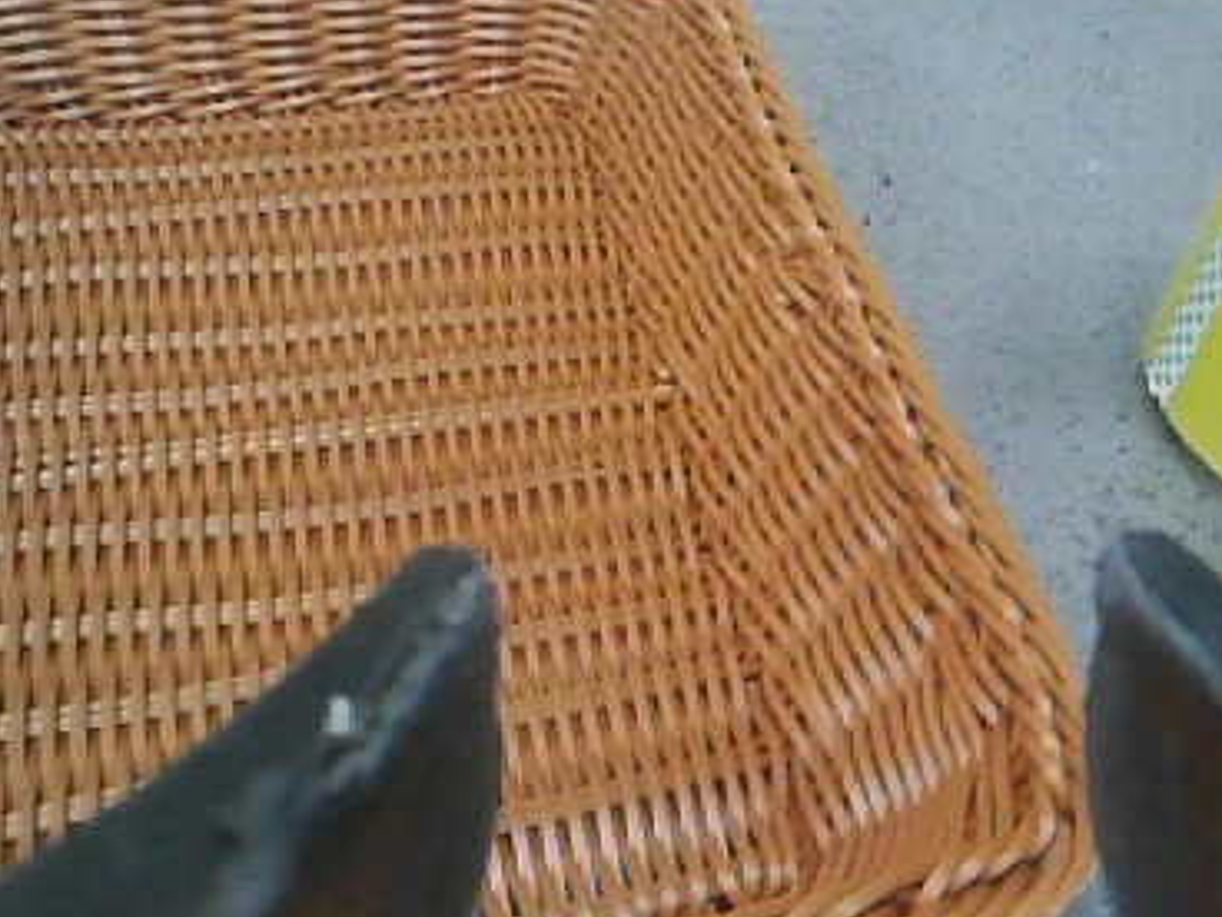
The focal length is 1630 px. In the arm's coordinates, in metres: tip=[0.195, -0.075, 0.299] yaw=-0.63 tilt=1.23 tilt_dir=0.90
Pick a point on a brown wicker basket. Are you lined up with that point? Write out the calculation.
Brown wicker basket: pixel (217, 247)
Spot straight below the gripper: below the picture
Offset right in the picture ≈ -0.117 m
Offset up in the picture ≈ 0.249 m
Picture right, in the arm's axes = (cos(yaw), sin(yaw)) = (cos(-0.63), sin(-0.63)) = (0.808, -0.589)
Picture up, in the arm's axes = (-sin(yaw), cos(yaw)) = (0.589, 0.808)
Move = offset right × picture right + offset up × picture up = -0.117 × (0.808, -0.589) + 0.249 × (0.589, 0.808) = (0.052, 0.270) m
New position = tip + move = (0.195, -0.075) + (0.052, 0.270) = (0.247, 0.195) m
Length of the move = √(0.052² + 0.270²) = 0.275 m
Lined up (within 0.02 m)? 0.275 ≥ 0.02, so no
